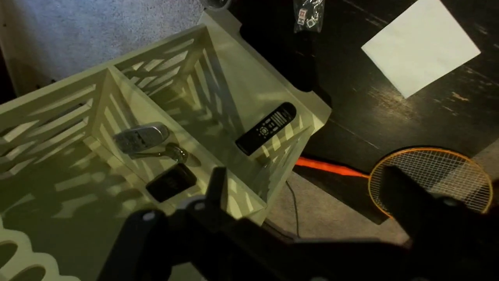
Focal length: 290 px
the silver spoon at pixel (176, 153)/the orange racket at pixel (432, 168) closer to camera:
The silver spoon
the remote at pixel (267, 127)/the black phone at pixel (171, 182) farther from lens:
The remote
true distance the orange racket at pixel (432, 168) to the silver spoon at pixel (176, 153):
68.7 centimeters
